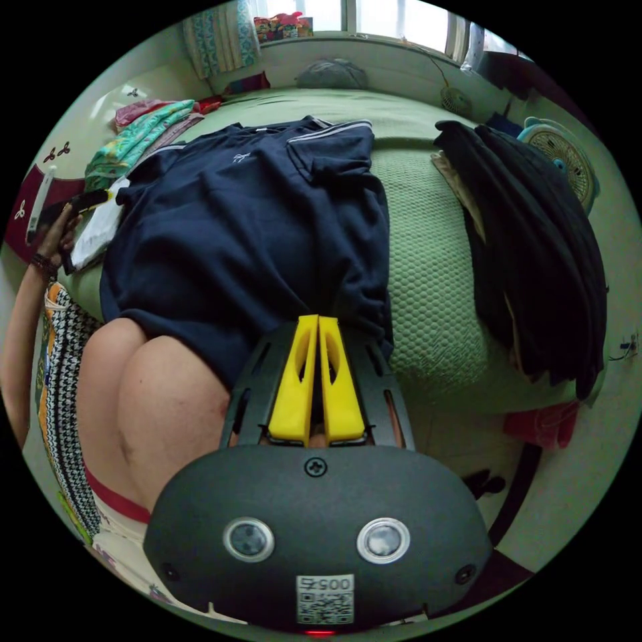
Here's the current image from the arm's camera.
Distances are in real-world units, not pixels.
Q1. Please give distance of the spot at (477,373) from the spot at (430,354).
A1. ~6.3 cm

Q2. Quick one: depth of the spot at (430,354)?
A2. ~15.0 cm

Q3. At what distance from the camera does the spot at (477,373) appear?
A3. ~14.5 cm

Q4. Which is nearest the camera out of the spot at (481,306) and the spot at (352,418)?
A4. the spot at (352,418)

Q5. which one closer to camera, the spot at (441,287) or the spot at (408,459)?
A5. the spot at (408,459)

Q6. distance camera the spot at (465,253)
A6. ~16.1 cm

